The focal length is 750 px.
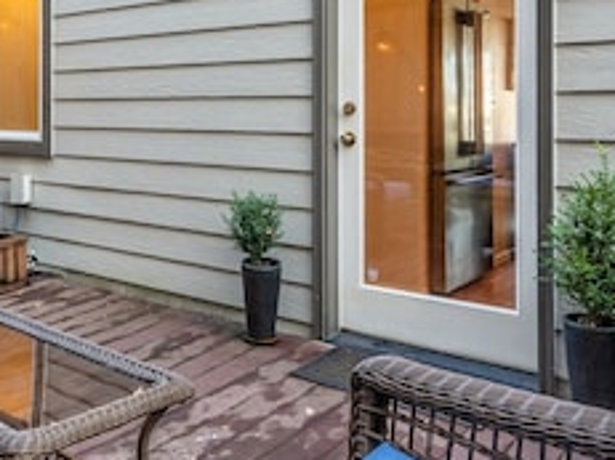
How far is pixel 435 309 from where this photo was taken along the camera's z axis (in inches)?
143

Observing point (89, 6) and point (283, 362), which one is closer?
point (283, 362)

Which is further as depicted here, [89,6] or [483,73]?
[89,6]

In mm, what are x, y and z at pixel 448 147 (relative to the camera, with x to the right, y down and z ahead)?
(605, -399, 3682)

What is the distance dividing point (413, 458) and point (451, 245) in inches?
81.9

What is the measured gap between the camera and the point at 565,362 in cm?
313

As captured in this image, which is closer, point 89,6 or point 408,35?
point 408,35

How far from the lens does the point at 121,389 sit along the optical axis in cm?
191

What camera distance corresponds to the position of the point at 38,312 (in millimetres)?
3911

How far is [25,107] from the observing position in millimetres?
4795

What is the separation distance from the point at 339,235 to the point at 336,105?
2.00ft

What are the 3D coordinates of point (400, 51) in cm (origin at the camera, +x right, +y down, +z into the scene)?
(41, -84, 360)

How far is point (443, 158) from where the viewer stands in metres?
3.70

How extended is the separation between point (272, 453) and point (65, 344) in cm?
84

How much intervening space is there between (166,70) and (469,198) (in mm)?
1646

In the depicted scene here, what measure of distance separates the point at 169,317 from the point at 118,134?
1096 mm

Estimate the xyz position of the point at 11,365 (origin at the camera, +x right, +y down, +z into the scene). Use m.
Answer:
(-0.83, 0.39, 2.07)

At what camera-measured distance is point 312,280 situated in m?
3.73

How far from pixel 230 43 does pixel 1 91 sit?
2.04m

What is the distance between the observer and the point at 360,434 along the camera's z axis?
1.77m

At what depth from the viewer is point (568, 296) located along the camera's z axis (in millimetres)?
3181
